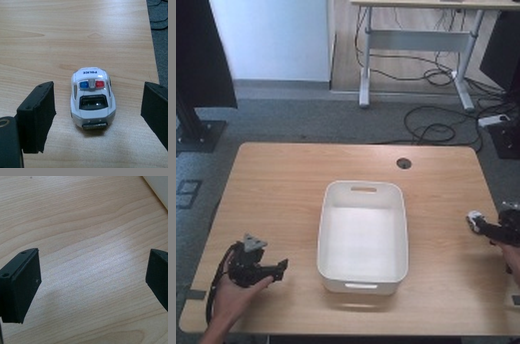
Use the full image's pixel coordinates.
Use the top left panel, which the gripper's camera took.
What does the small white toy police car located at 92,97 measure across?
1.5 inches
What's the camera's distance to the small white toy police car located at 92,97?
5.0 inches
